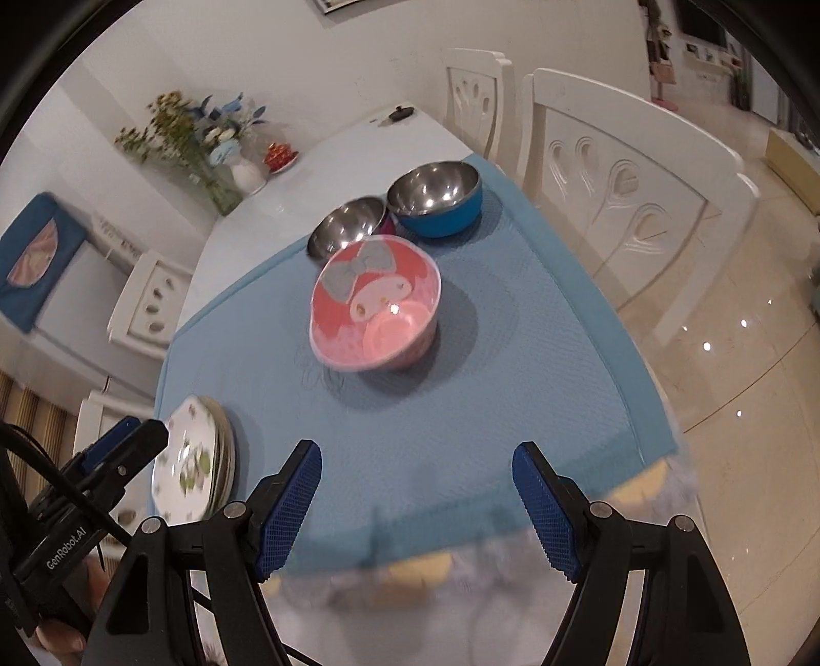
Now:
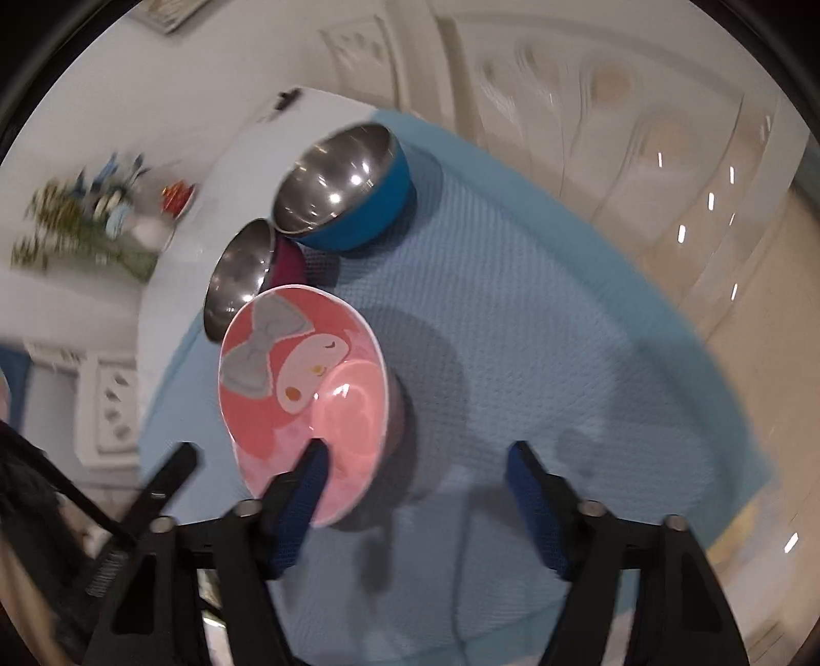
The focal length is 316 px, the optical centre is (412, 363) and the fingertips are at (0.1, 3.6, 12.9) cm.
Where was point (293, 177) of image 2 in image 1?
[407, 178]
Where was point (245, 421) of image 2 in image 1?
[325, 310]
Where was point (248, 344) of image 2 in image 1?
[348, 264]
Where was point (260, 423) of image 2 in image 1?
[333, 317]
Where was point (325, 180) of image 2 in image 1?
[426, 189]
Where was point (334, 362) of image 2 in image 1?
[396, 299]
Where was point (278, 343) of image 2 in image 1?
[367, 272]
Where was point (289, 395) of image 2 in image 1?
[358, 309]
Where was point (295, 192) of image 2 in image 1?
[406, 188]
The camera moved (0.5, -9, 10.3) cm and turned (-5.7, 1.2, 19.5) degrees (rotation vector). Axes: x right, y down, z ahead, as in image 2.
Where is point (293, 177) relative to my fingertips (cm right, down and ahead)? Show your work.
Match in image 1: (407, 178)
Lens distortion: too large to triangulate
Depth by eye: about 22.8 cm
Right of the camera: about -10.4 cm
Down from the camera: about -16.3 cm
Offset = (right, down, depth) - fingertips = (-10.4, -16.3, 22.8) - (0.1, 3.6, 12.9) = (-10.5, -19.9, 9.9) cm
Would closing now pinch that exact spot? no
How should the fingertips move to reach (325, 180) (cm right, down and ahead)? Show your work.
Match in image 1: (426, 189)
Lens distortion: too large to triangulate
Depth by eye: about 23.2 cm
Right of the camera: about -7.5 cm
Down from the camera: about -15.7 cm
Offset = (right, down, depth) - fingertips = (-7.5, -15.7, 23.2) - (0.1, 3.6, 12.9) = (-7.6, -19.3, 10.3) cm
Would closing now pinch that exact spot? no
